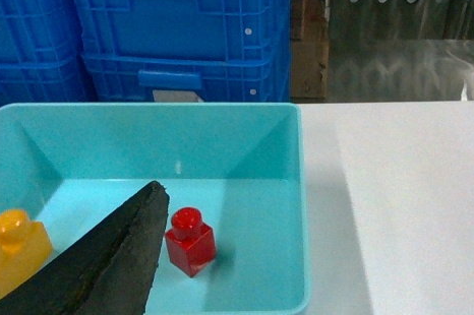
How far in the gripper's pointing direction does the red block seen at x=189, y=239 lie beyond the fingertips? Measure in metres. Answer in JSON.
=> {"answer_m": 0.166}
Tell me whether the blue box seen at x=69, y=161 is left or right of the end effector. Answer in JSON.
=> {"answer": "left"}
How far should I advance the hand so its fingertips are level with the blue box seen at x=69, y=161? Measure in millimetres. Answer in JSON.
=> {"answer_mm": 285}
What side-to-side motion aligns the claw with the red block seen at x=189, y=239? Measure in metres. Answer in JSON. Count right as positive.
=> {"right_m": -0.101}
